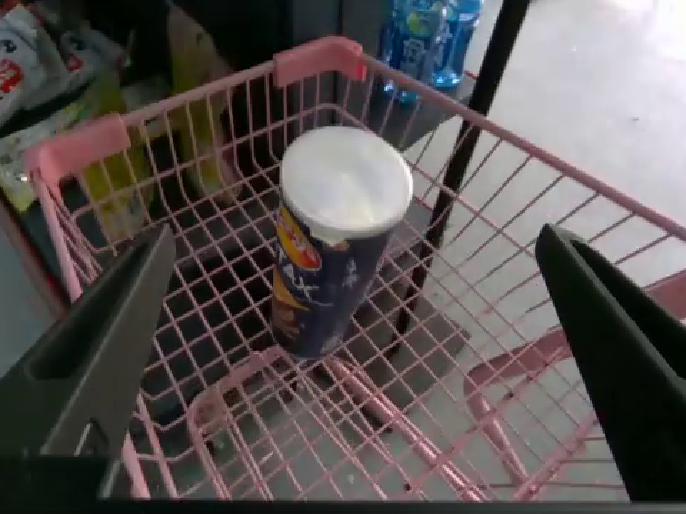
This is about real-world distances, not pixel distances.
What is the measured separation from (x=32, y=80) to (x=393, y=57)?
0.530 m

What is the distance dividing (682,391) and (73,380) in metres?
0.097

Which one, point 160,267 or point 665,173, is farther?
point 665,173

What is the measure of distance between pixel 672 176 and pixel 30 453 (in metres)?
1.983

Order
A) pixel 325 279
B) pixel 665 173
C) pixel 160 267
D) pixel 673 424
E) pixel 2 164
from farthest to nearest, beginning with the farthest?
pixel 665 173
pixel 2 164
pixel 325 279
pixel 160 267
pixel 673 424

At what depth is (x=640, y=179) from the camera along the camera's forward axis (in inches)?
64.21

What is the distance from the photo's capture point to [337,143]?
27.0 centimetres

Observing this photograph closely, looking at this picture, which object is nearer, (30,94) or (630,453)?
(630,453)

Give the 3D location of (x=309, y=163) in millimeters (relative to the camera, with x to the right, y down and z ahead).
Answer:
(-20, -52, 263)

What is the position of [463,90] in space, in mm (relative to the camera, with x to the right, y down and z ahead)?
(199, -278, 796)

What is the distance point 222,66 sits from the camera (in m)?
0.500

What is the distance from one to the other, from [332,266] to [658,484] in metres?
0.201

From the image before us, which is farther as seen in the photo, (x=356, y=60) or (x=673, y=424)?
(x=356, y=60)

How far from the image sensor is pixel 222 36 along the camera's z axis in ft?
1.636

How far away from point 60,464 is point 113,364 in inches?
1.02

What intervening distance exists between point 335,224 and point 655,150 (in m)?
1.875

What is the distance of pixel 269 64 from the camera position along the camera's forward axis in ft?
1.388

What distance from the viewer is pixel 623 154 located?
1.701 metres

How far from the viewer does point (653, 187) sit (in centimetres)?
161.0

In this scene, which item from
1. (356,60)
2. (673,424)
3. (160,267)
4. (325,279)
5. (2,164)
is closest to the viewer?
(673,424)

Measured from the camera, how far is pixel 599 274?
0.105m

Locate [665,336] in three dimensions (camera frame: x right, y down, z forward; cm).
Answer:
(5.9, 1.5, 8.9)

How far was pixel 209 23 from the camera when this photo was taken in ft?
1.650
